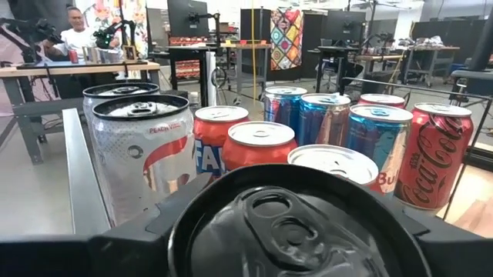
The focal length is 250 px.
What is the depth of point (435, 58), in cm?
490.4
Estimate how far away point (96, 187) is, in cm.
10.2
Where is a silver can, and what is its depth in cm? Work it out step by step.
Pixel: (142, 125)
Endpoints: (101, 165), (193, 142)
Apparent size = sqrt((193 - 101)^2 + (165 - 142)^2) = 95 px
True size: about 5.1 cm
Depth = focal length * true size / apparent size = 250 * 5.1 / 95 = 13.4 cm
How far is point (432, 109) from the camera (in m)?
0.28
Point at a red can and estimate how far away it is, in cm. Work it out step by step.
Pixel: (260, 142)
Endpoints: (223, 148), (294, 138)
Apparent size = sqrt((294 - 223)^2 + (148 - 138)^2) = 72 px
True size: about 5.5 cm
Depth = focal length * true size / apparent size = 250 * 5.5 / 72 = 19.1 cm
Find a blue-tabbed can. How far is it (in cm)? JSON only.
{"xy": [379, 128], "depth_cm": 20.8}
